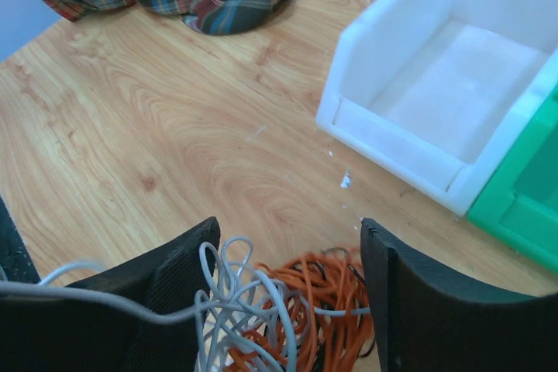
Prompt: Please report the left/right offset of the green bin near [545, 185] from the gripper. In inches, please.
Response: 6.5 inches right

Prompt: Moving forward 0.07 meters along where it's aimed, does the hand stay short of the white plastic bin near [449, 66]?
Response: yes

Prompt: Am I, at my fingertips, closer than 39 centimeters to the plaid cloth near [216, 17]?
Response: yes

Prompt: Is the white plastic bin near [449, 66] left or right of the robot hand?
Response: right

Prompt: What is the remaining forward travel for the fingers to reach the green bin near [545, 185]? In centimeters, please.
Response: roughly 5.9 centimeters

